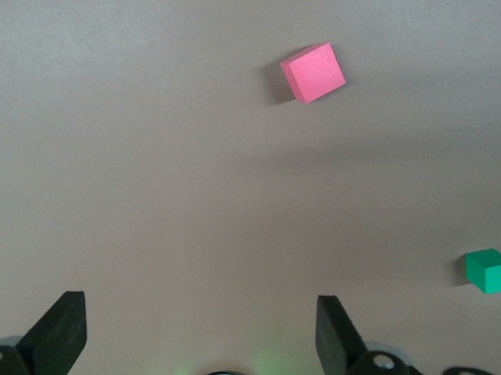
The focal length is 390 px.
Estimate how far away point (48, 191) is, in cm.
60.9
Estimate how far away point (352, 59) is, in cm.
57.3
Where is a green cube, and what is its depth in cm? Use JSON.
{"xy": [490, 270], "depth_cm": 62.7}
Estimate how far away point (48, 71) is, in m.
0.560
